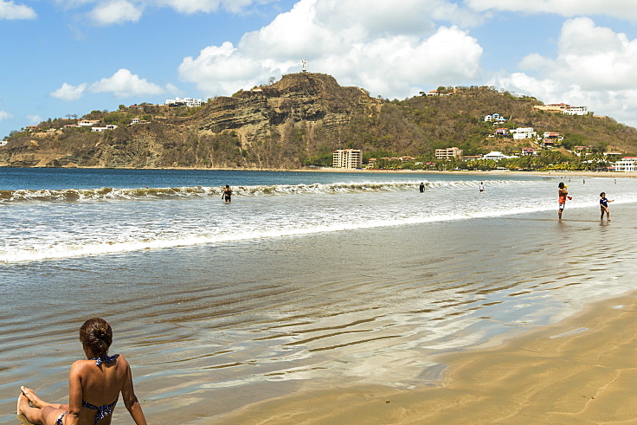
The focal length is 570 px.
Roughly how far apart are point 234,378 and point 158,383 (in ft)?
2.14

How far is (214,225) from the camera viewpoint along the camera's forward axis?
20.5 meters

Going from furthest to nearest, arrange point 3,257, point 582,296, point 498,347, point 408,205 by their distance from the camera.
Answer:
point 408,205
point 3,257
point 582,296
point 498,347

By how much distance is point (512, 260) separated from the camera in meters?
12.8

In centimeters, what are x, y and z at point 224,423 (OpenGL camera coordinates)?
(-68, -153, -415)

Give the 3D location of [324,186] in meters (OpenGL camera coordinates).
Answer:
(0.68, 2.74, -60.64)

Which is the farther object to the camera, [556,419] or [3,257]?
[3,257]

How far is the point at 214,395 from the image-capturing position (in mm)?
4713

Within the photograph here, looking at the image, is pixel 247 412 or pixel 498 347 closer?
pixel 247 412

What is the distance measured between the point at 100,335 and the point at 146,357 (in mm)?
2055

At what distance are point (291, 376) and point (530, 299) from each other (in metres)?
4.83

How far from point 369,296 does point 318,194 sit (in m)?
44.8

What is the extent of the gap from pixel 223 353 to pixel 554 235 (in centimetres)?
1475

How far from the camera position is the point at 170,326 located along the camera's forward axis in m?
7.04

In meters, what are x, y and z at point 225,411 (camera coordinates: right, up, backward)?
(-0.71, -1.52, -4.37)

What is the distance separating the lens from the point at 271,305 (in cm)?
824

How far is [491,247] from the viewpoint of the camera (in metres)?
14.9

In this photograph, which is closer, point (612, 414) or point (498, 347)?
point (612, 414)

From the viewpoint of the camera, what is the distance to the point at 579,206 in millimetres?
34031

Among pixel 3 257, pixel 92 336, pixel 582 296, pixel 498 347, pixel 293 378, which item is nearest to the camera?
pixel 92 336

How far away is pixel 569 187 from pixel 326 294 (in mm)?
69424

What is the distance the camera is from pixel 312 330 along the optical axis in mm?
6853

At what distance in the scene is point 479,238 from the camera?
17.1 metres
